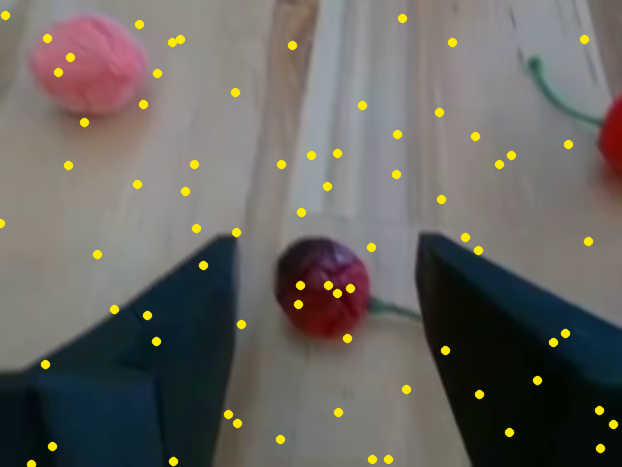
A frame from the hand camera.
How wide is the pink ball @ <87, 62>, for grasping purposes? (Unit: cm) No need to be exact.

3

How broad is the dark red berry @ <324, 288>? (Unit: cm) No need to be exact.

2

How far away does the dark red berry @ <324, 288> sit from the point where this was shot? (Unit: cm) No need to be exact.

12

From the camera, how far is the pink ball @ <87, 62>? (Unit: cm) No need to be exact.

15

